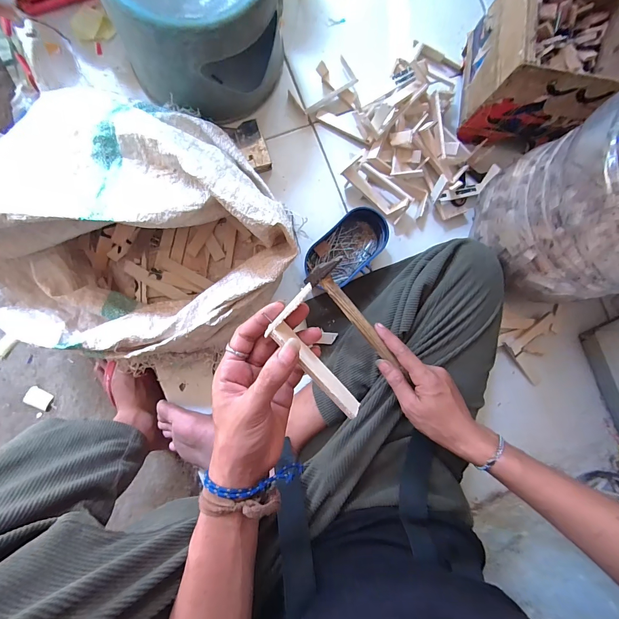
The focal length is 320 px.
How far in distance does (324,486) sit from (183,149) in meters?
0.421

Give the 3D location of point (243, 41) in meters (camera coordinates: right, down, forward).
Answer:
(-0.086, -0.349, 0.420)

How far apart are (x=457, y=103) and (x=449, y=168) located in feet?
0.383

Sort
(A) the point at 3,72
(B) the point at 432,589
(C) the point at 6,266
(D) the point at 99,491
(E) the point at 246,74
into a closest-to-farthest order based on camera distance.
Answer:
(B) the point at 432,589
(D) the point at 99,491
(C) the point at 6,266
(E) the point at 246,74
(A) the point at 3,72

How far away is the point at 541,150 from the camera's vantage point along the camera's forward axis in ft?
1.473

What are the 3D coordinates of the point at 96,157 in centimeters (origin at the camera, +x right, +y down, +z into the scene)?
(-24.8, -17.7, 37.5)

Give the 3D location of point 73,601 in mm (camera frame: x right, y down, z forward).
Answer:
(-168, 207, 229)

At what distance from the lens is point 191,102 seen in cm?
49.3

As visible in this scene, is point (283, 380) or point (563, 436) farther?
point (563, 436)

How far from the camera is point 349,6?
565 mm

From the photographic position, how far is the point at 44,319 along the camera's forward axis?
464 mm

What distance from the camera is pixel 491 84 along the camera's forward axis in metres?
0.473

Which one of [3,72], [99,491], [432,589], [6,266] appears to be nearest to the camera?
[432,589]

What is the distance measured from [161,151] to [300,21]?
0.415 m

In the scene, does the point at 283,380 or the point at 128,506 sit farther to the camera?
the point at 128,506

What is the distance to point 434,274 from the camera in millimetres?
456

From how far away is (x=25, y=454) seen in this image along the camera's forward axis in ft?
1.223

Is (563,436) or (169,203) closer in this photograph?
(169,203)

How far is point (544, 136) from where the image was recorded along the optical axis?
0.536 m

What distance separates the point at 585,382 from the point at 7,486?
2.829 feet

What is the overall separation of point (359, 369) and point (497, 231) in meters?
0.292

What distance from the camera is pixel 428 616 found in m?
0.237

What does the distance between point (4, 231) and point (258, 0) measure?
1.361 feet
